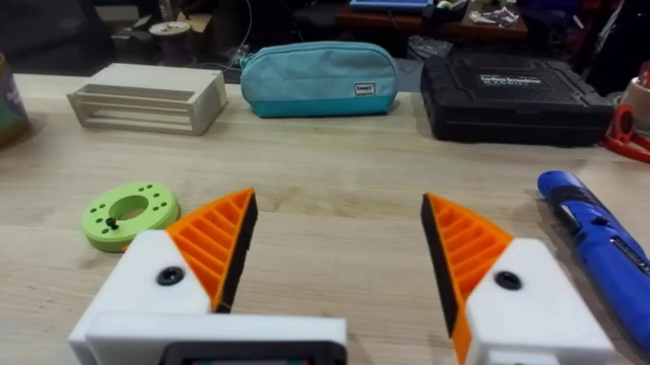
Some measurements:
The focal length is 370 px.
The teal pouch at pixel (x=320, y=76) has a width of 107 millimetres.
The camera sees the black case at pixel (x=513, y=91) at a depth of 504 millimetres.
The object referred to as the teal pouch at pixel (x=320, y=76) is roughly 236 millimetres long.
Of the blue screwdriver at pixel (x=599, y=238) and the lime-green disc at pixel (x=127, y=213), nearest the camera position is the blue screwdriver.
